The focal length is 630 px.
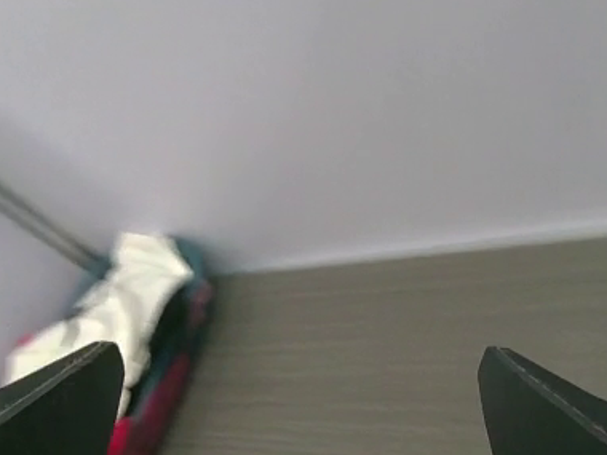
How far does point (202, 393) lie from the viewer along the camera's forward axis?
0.778 meters

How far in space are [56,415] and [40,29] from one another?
1.856ft

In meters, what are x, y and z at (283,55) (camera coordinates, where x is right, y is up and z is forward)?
(-0.017, 0.145, 0.545)

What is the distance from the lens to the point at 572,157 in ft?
1.816

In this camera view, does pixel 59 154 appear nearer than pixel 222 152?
No

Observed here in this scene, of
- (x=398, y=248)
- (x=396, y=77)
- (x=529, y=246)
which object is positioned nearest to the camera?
(x=396, y=77)

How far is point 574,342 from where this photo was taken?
0.558 metres

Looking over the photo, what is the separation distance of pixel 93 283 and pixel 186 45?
1.677ft

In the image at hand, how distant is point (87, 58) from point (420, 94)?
316 mm

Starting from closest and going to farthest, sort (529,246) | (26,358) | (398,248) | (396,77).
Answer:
1. (396,77)
2. (529,246)
3. (398,248)
4. (26,358)

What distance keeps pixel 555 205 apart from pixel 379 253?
0.212m

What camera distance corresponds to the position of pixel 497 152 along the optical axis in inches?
22.55

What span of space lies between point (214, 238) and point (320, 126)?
0.913ft

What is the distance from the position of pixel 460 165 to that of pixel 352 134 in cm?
10.6

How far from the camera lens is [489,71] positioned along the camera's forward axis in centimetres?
50.6

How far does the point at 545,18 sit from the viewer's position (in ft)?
1.504

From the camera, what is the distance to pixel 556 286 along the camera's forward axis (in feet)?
1.973

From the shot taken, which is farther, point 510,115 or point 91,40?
point 91,40

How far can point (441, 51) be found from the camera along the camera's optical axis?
50.2 centimetres

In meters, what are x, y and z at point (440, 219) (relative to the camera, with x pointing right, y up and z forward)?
(0.146, 0.007, 0.670)

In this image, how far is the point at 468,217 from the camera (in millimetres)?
657

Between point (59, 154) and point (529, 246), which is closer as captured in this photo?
point (529, 246)

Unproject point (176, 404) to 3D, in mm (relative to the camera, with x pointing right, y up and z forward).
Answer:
(-162, -226, 780)
